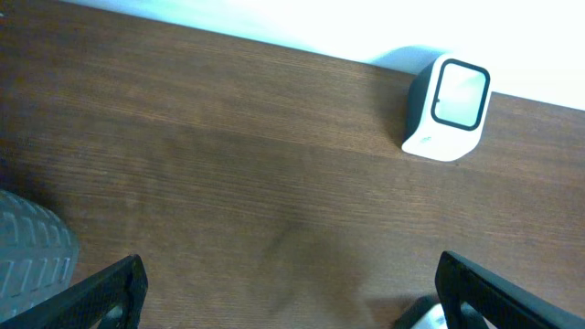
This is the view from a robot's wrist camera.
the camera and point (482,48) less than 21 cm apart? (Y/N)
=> N.
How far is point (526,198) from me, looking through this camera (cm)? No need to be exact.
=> Approximately 45 cm.
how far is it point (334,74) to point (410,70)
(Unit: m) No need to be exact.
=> Approximately 0.13 m.
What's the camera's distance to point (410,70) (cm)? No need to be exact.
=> Approximately 47 cm.
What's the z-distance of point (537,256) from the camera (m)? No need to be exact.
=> Approximately 0.43 m.
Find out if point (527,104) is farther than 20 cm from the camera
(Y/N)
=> Y.
